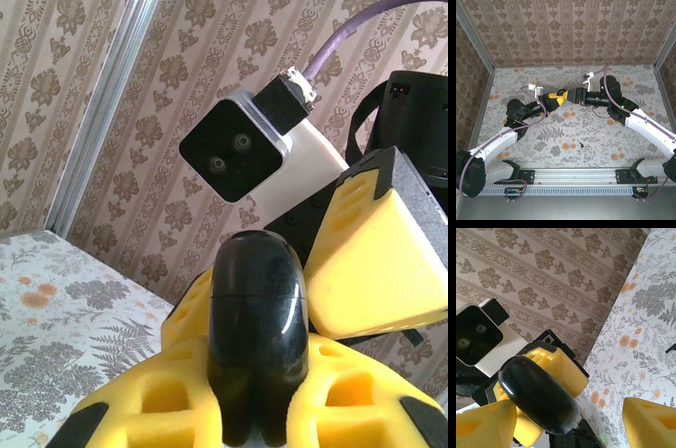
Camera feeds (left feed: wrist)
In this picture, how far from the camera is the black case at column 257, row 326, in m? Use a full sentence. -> Looking through the camera, the black case at column 257, row 326 is about 0.066 m away.
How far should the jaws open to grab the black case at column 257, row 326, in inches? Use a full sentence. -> The span of the black case at column 257, row 326 from edge to edge is 0.7 in.
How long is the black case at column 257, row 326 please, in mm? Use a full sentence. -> The estimate for the length of the black case at column 257, row 326 is 38 mm.
